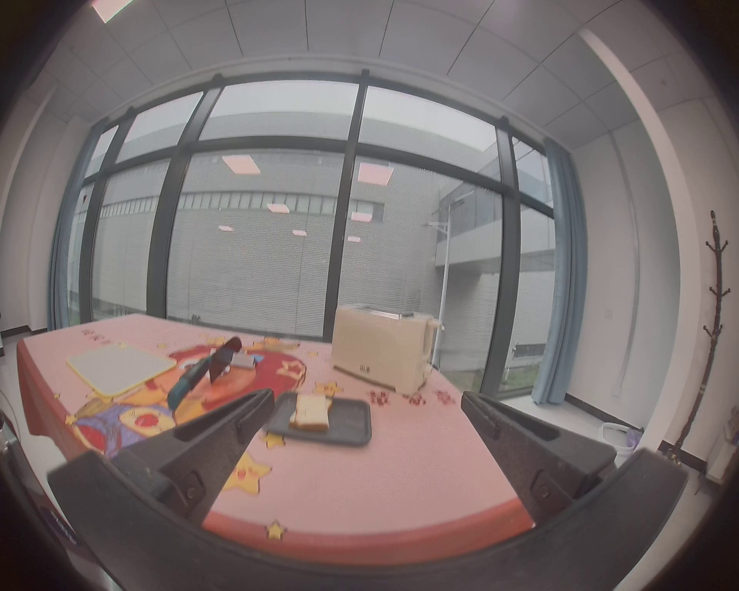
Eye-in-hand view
Prompt: 0.7 m: is the point at <453, 433> farther than that from the camera?
Response: no

Prompt: Is the gap between the camera and the point at <507, 321> smaller than 0.6 m?
Response: no

Prompt: What is the depth value of the point at <384, 142> (meters)?
Response: approx. 1.35 m

Prompt: Distance, the point at <455, 174> to the point at <356, 199> (meters)?
Response: approx. 0.87 m

Prompt: Range to the point at <455, 174> (meters)?
Response: approx. 1.43 m

Prompt: How far off is the point at <356, 199> from whoever took this picture (meters)?
Response: approx. 1.37 m

